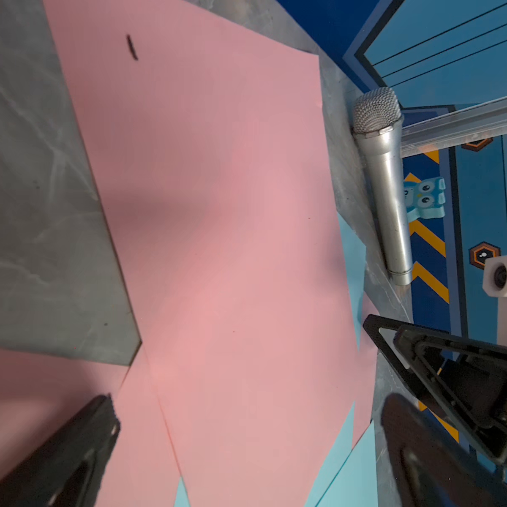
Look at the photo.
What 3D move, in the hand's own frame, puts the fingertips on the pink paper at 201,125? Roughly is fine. 1 in to the left, 3 in up, 4 in forward
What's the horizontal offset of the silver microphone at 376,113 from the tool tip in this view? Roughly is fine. 5 in to the right
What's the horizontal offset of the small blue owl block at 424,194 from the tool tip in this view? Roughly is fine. 9 in to the right
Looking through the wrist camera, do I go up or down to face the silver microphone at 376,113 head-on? Up
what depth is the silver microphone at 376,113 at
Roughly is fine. 11 in
